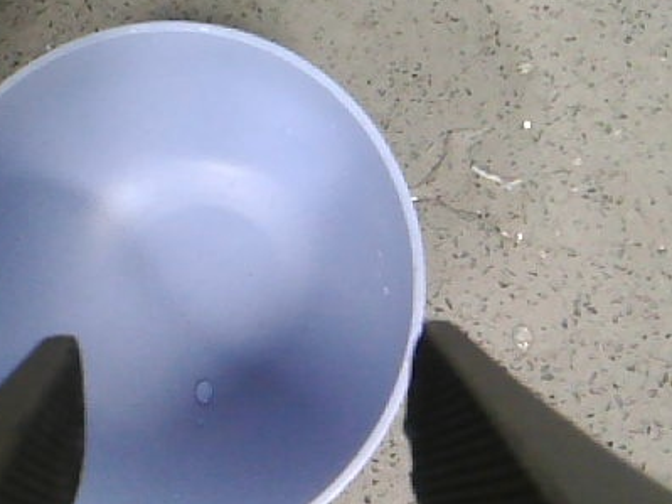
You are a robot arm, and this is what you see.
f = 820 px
How far across, left or right, is the blue bowl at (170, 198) from the jaws?

Maybe 2.8 cm to the left.

how far is the blue bowl in front of gripper along the direction its pointing

Looks like 18.5 cm.

